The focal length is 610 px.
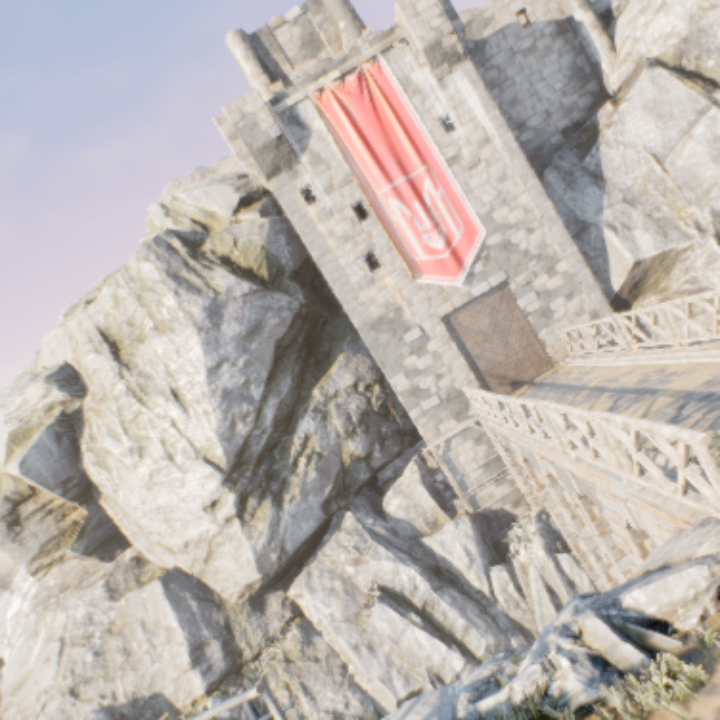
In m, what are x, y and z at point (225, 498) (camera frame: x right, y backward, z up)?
(-4.98, -23.26, -5.29)

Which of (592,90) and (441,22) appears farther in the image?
(592,90)

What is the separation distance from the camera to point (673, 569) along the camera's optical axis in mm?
5619

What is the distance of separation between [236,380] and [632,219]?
1683 centimetres

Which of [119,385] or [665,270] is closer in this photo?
[665,270]

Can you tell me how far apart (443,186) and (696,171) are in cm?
962

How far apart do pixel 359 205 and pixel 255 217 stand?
4.69 meters

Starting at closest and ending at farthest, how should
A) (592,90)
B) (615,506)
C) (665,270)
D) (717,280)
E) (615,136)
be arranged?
(615,506) < (717,280) < (665,270) < (615,136) < (592,90)

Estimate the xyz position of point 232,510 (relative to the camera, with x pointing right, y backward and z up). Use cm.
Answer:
(-468, -2310, -570)

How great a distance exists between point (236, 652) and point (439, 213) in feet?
60.5

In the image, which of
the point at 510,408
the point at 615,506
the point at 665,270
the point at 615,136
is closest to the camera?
the point at 615,506

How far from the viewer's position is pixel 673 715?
13.6 feet

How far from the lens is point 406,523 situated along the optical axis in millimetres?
24021

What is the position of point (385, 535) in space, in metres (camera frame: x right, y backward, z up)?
(1.07, -23.47, -6.90)

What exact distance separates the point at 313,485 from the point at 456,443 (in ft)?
19.4

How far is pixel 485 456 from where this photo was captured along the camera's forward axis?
78.0 feet

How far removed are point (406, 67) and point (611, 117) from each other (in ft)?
28.7

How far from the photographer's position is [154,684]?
2287 centimetres

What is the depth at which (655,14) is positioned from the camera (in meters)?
24.9

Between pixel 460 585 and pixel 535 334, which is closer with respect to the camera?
pixel 460 585

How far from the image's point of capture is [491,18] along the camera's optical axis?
27.2 m

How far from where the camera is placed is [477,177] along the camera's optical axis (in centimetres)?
2406

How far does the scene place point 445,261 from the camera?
23.8 metres
